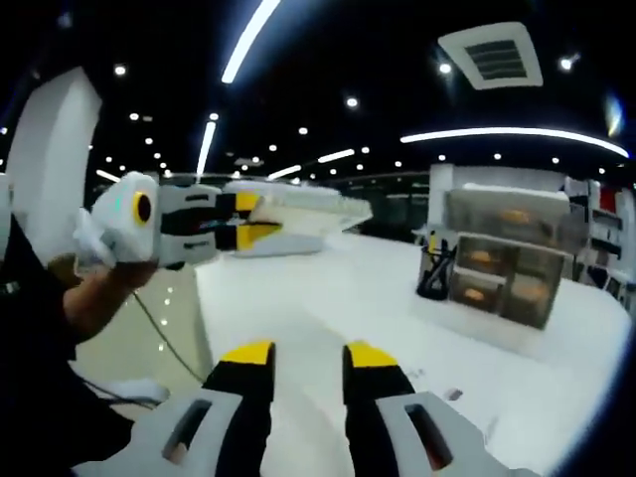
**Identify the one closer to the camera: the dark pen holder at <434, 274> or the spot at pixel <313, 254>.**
The dark pen holder at <434, 274>.

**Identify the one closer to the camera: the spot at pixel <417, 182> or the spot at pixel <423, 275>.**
The spot at pixel <423, 275>.

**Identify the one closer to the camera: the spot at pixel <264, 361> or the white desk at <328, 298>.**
The spot at pixel <264, 361>.

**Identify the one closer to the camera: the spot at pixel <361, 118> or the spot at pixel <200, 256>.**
The spot at pixel <200, 256>.

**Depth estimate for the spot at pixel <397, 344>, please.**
23.4 cm.

